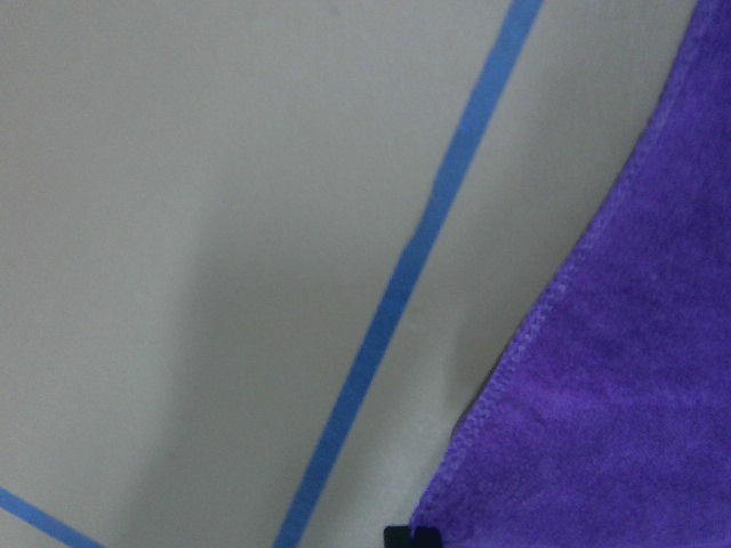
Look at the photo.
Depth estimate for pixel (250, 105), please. roughly 0.206 m
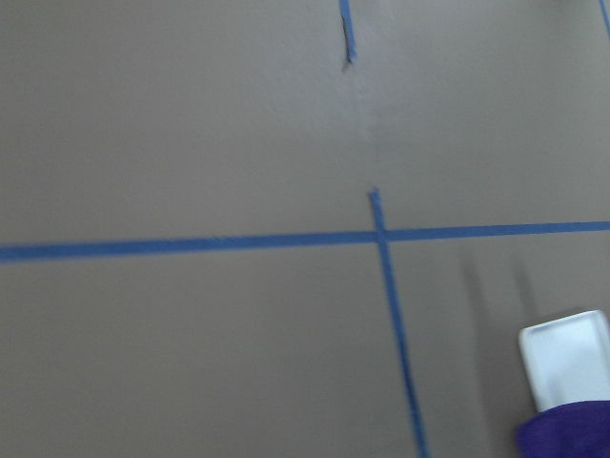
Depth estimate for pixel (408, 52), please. roughly 0.426 m
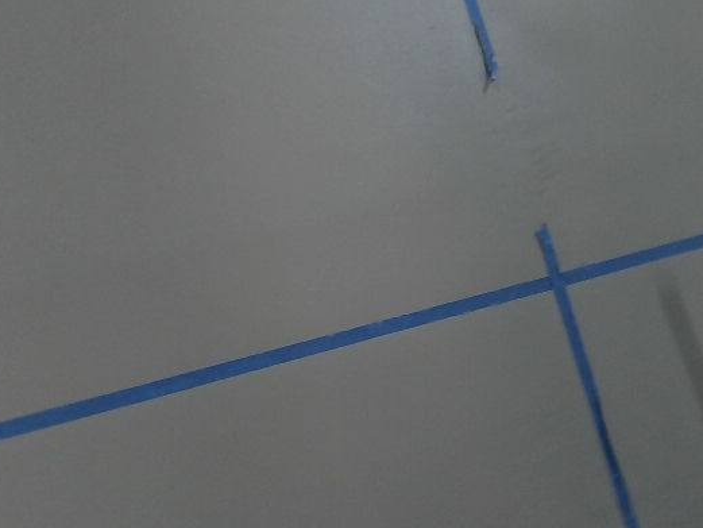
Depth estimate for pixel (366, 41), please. roughly 0.453 m
